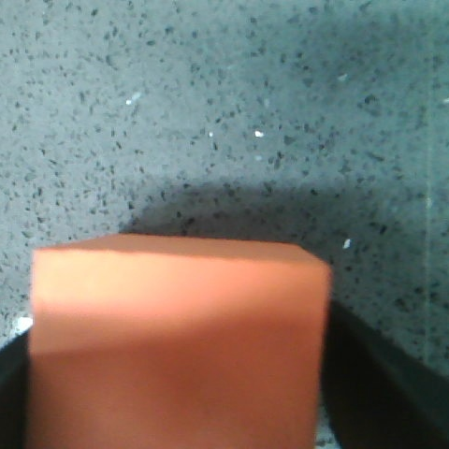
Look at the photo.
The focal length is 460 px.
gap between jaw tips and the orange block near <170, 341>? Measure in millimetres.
29 mm.
